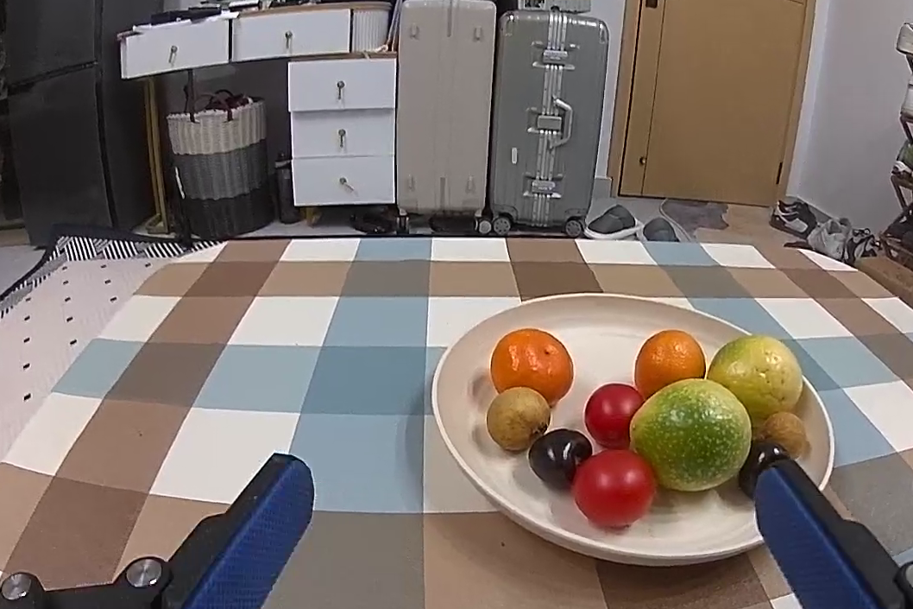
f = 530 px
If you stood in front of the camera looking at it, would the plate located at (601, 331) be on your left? yes
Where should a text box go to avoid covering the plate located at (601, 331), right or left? left
